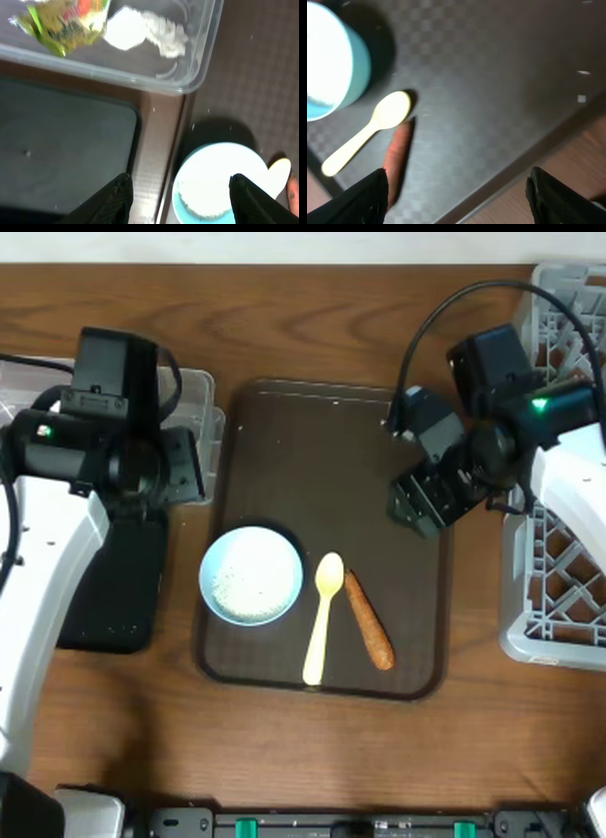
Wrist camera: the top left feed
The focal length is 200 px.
<question>Find the offset of the crumpled white tissue seen at [143, 31] from the fingertip point, expressed in the gripper frame. Report lengths in inches.</question>
<answer>1.7 inches left, 2.1 inches up, 6.9 inches forward</answer>
<question>How big is the sideways gap from the hand to the orange-yellow-green wrapper seen at [63, 22], and which way, in inches?</question>
<answer>4.5 inches left</answer>
<question>Which way, up or down in its own camera frame, should the end effector shift to point directly at the orange-yellow-green wrapper seen at [63, 22]?</question>
<answer>up</answer>
<question>Report the distance the orange-yellow-green wrapper seen at [63, 22] lies ahead of the fingertips along the gripper's heading. Report lengths in inches.</question>
<answer>about 5.7 inches</answer>
